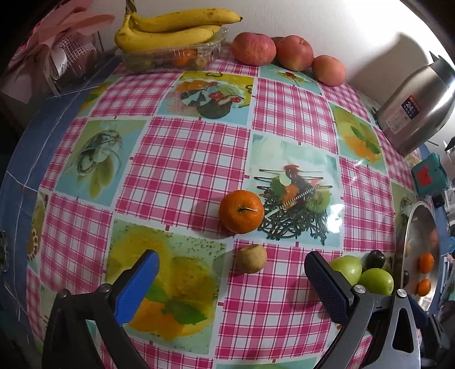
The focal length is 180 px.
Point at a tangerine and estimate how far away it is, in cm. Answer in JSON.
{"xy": [241, 213], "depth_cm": 13.3}
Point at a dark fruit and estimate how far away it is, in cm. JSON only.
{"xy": [375, 259], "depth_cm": 14.2}
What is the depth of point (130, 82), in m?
0.21
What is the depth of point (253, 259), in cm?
13.0
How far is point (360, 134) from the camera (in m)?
0.22
